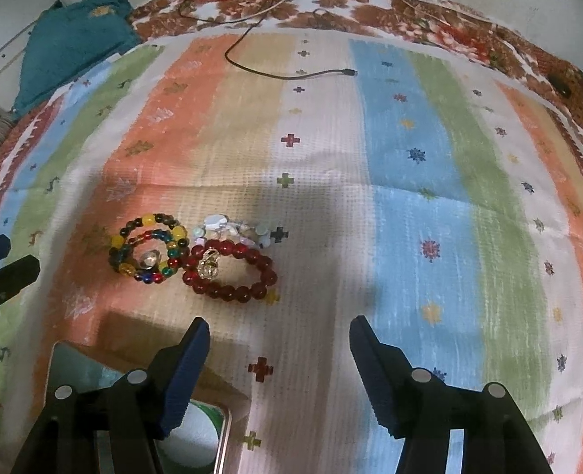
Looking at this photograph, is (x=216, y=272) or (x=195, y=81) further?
(x=195, y=81)

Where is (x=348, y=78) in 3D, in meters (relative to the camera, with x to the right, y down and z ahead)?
(0.084, -0.233, 0.348)

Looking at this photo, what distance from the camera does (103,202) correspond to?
25.5cm

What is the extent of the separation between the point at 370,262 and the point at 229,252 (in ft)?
0.388

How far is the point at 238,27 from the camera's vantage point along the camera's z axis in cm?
45.7

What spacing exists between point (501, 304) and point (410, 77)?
366mm

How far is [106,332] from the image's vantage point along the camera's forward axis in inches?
7.54

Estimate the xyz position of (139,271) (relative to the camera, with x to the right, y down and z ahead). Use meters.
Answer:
(-0.136, 0.029, 0.218)

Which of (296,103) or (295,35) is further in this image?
(295,35)

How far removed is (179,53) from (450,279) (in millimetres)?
571

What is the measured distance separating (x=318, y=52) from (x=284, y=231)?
0.352m

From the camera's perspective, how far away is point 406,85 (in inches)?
13.71

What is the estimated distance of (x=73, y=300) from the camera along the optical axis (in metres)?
0.199

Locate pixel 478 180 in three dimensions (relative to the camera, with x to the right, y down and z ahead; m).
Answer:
(0.221, -0.071, 0.263)

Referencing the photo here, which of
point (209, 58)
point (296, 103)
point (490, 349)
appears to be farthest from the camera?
point (209, 58)

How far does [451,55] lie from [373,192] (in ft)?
1.644

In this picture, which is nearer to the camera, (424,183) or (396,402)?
(396,402)

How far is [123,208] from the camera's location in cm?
25.2

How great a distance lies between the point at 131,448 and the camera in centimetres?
4.2

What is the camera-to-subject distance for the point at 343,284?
0.696ft

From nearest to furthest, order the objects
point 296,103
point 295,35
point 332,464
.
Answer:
1. point 332,464
2. point 296,103
3. point 295,35

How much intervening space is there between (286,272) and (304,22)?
566 millimetres

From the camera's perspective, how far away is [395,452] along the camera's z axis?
0.147m
